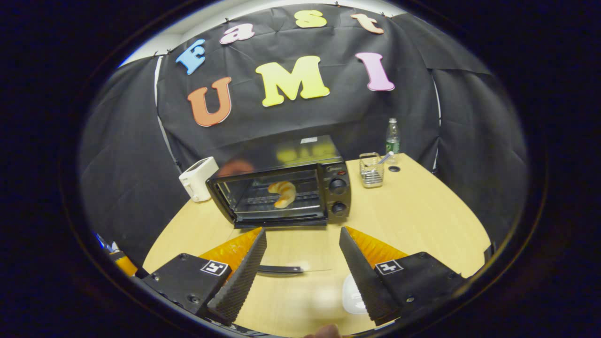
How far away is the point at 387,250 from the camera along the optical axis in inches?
3.38

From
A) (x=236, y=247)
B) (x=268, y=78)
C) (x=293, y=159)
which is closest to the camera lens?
(x=236, y=247)

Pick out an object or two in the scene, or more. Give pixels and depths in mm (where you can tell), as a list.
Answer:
- white dish (353, 295)
- black electric oven (286, 188): 452 mm
- door handle (280, 269): 252 mm
- bottle (392, 135): 557 mm
- white toaster (198, 179): 538 mm
- wire holder (372, 170)

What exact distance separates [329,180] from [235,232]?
0.334 metres

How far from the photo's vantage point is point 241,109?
70.1cm

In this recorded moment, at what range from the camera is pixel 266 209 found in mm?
398

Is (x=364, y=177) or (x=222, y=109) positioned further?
(x=222, y=109)

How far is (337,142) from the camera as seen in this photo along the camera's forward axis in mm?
789

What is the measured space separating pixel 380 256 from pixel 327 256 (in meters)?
0.268

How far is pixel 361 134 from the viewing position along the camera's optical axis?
29.98 inches

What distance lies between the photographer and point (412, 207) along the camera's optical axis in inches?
14.08

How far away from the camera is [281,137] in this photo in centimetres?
78.0

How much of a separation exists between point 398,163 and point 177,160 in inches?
49.68

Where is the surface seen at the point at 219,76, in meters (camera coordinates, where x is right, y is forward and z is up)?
(-0.462, 0.571, 0.606)

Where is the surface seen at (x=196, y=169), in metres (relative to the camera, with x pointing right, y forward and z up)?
(-0.464, 0.540, 0.014)

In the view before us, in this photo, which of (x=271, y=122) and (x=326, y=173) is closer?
(x=326, y=173)

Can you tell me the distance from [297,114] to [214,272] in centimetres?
79.7

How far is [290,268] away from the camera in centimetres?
25.3
